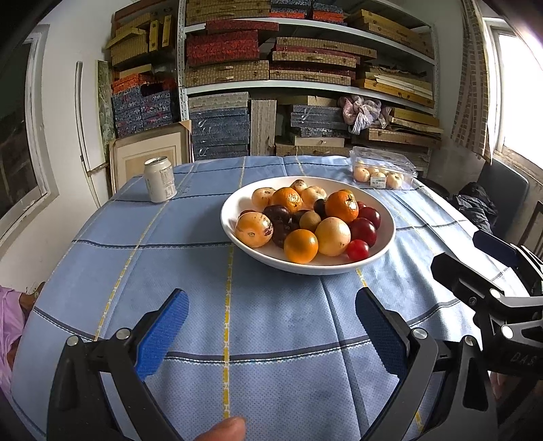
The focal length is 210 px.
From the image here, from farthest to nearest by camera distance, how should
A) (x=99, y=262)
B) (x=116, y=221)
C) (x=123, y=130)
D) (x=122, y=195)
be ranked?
(x=123, y=130) > (x=122, y=195) > (x=116, y=221) > (x=99, y=262)

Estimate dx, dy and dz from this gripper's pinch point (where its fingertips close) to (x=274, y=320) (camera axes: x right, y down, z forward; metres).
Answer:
(0.002, 0.053, 0.061)

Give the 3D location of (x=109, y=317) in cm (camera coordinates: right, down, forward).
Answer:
(-19.1, 10.2, 17.2)

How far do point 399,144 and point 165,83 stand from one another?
5.788ft

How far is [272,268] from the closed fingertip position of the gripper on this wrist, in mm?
119

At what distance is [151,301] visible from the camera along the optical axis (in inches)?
7.94

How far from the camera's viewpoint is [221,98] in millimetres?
1105

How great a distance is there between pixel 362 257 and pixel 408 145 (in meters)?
1.513

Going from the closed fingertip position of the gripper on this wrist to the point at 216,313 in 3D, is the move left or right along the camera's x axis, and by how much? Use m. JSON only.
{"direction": "left", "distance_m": 0.057}

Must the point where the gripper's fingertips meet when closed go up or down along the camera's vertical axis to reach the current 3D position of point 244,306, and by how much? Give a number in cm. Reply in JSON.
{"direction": "down", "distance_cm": 4.4}

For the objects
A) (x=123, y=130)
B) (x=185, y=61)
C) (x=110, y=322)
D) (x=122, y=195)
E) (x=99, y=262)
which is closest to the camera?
(x=110, y=322)

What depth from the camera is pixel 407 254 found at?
0.856 feet

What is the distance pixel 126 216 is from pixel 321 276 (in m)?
0.379

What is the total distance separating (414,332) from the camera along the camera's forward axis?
0.061 m

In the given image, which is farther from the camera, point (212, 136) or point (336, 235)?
point (212, 136)

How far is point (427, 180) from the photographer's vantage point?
133.9 cm

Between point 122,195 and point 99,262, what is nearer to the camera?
point 99,262

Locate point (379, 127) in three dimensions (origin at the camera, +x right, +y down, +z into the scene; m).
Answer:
(0.714, -0.692, 1.138)

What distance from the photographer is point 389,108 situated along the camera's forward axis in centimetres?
110.4

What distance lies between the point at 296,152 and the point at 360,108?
538 millimetres

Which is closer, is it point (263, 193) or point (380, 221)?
point (380, 221)

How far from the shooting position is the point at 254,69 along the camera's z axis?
97.8 centimetres

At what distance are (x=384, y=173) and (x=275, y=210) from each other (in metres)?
0.356

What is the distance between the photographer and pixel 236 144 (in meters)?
1.286

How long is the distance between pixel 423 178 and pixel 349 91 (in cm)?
93.1

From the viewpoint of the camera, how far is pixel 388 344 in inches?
2.59

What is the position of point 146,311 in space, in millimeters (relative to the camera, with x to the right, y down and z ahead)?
(-141, 90, 188)
